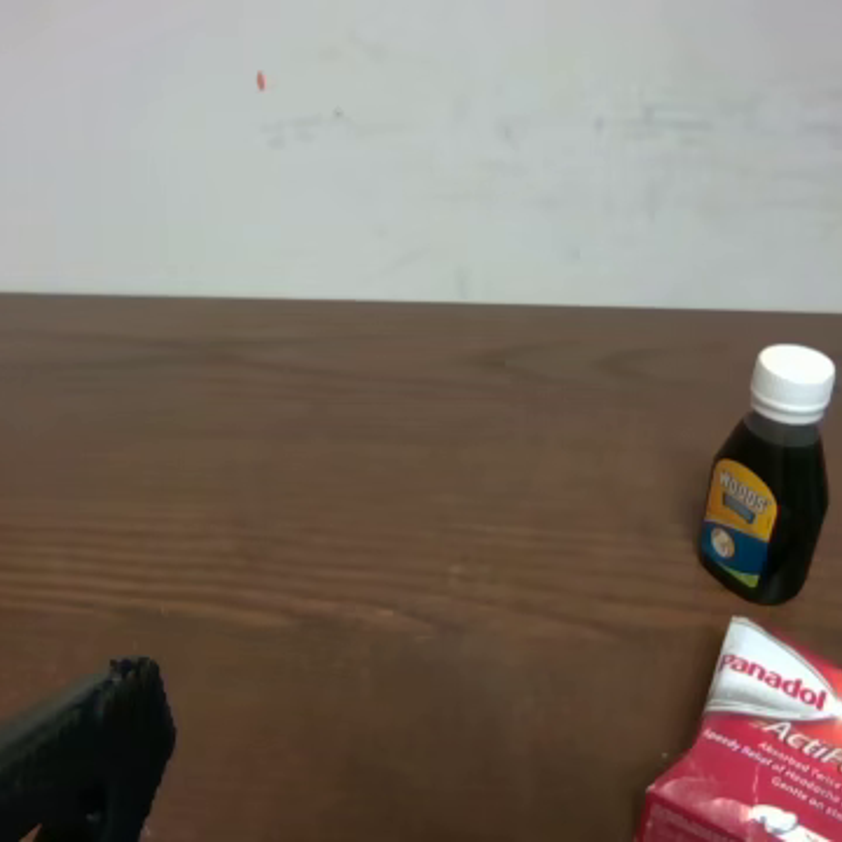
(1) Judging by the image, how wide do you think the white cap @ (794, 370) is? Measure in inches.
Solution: 1.1 in, roughly.
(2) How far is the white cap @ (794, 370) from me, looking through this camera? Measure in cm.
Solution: I'd say 28.7 cm.
